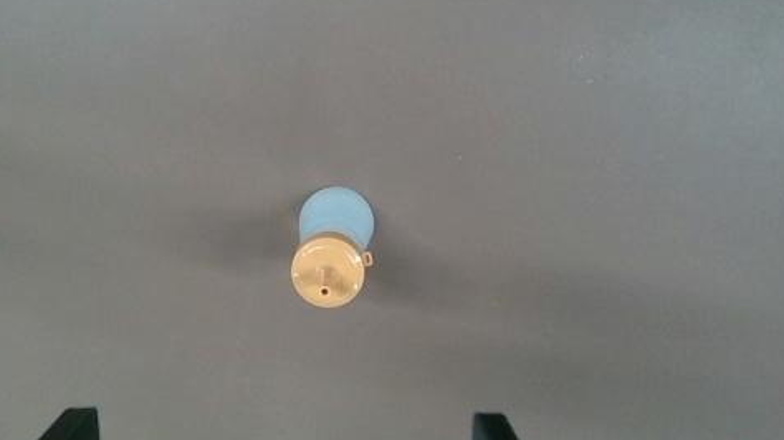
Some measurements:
**Question:** Say whether the arm needs to shift left or right to align with the sauce located at (x=333, y=245).
**Answer:** Right.

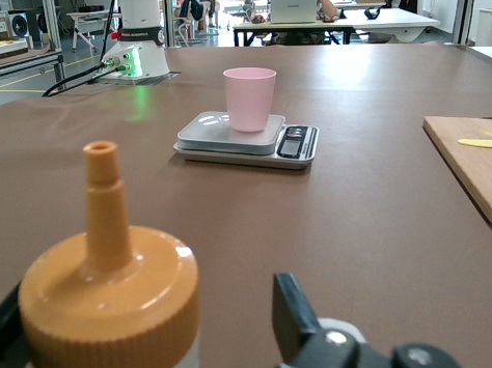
**Question:** Say whether the arm needs to shift left or right to align with the cap located at (x=109, y=302).
**Answer:** Left.

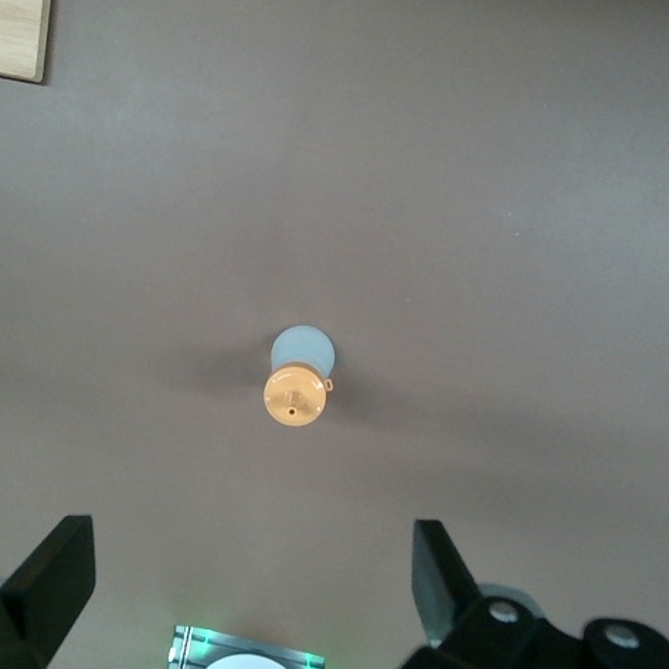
**Question:** Say whether the arm needs to shift left or right to align with the bottle located at (x=298, y=379).
**Answer:** Right.

